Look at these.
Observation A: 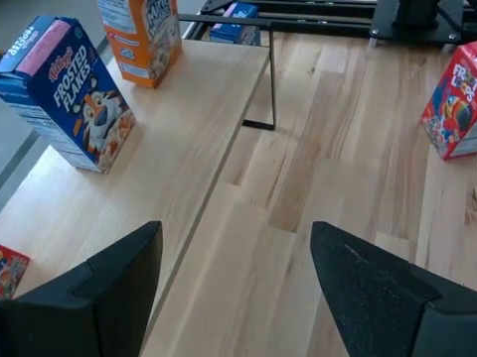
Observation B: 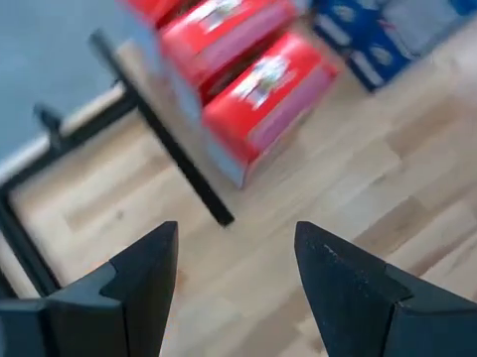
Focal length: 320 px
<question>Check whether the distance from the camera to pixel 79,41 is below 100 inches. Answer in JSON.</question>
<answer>{"value": true}</answer>
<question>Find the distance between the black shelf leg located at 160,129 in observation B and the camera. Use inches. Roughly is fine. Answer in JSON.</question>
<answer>{"value_in": 18}</answer>
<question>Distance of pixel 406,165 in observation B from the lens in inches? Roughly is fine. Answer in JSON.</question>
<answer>{"value_in": 18}</answer>
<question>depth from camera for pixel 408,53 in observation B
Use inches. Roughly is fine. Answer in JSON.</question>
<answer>{"value_in": 10}</answer>
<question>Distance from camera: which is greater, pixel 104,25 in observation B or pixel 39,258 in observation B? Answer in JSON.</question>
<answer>{"value": "pixel 104,25 in observation B"}</answer>
